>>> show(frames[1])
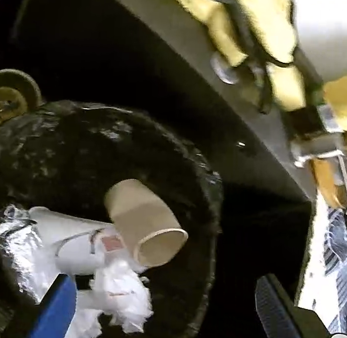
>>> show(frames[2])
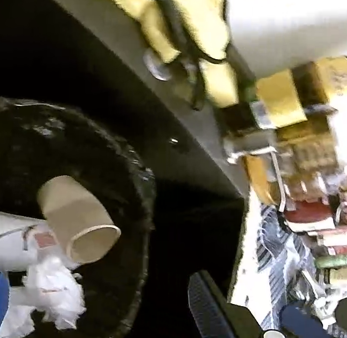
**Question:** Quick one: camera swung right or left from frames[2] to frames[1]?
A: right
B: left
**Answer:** B: left

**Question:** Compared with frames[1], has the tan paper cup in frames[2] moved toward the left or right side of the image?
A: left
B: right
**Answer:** A: left

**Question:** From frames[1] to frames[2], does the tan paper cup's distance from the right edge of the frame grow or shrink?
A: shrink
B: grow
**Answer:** B: grow

